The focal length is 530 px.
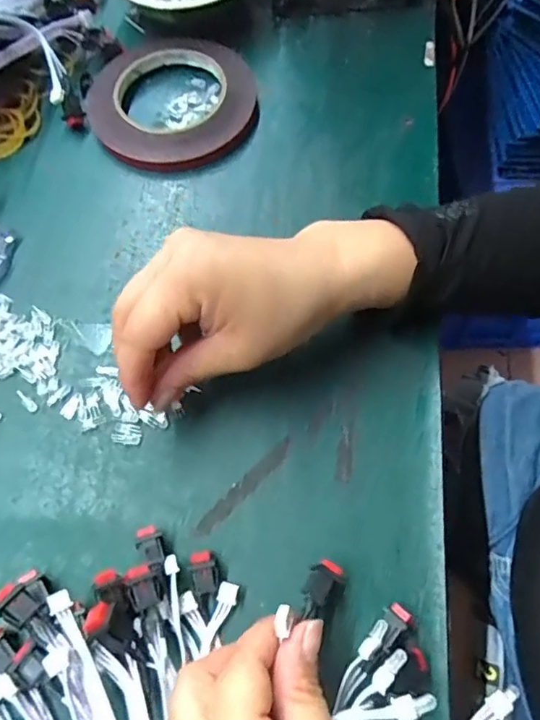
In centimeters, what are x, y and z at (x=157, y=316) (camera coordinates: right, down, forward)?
(-4.9, -1.9, 23.2)

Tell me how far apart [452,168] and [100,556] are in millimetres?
718

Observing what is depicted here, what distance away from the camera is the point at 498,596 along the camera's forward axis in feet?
1.19

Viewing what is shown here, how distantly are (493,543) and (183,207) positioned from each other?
326 millimetres

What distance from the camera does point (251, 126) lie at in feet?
1.29

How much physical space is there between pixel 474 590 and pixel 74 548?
0.882 ft

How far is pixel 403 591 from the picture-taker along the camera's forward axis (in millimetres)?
265

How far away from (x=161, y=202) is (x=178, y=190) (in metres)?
0.01

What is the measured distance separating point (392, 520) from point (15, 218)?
308 mm

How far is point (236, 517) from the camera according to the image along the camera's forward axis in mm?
282

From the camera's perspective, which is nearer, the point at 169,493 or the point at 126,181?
the point at 169,493

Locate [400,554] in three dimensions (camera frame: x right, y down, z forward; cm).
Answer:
(6.7, 10.0, 27.2)

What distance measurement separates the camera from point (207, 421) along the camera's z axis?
303mm

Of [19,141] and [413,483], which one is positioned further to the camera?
[19,141]

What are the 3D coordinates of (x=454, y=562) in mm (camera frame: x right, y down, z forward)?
(132, 144, 380)

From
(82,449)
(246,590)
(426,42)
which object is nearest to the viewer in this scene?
(246,590)

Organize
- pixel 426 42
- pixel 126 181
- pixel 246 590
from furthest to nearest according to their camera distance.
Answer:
pixel 426 42 → pixel 126 181 → pixel 246 590

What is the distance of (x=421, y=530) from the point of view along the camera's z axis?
276 millimetres

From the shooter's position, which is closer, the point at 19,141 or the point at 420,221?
the point at 420,221

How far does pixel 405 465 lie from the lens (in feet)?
0.95

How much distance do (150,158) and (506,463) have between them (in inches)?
13.36

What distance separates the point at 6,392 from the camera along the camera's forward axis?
12.22 inches

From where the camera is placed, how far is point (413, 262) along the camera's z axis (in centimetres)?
27.1
